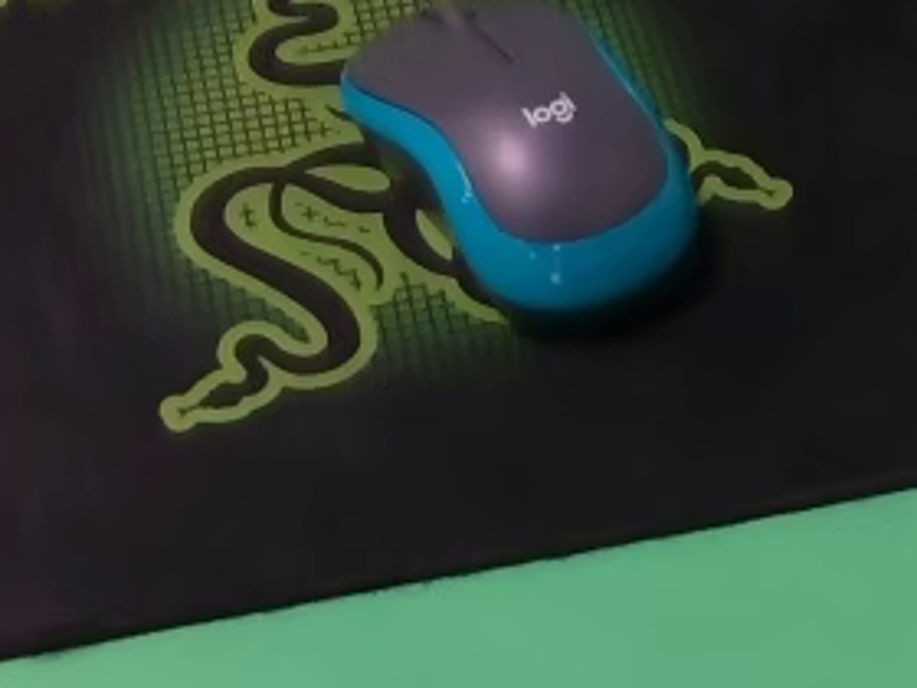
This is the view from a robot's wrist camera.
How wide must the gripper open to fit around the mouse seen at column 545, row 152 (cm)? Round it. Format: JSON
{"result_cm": 5}
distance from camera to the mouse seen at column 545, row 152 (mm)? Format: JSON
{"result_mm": 416}
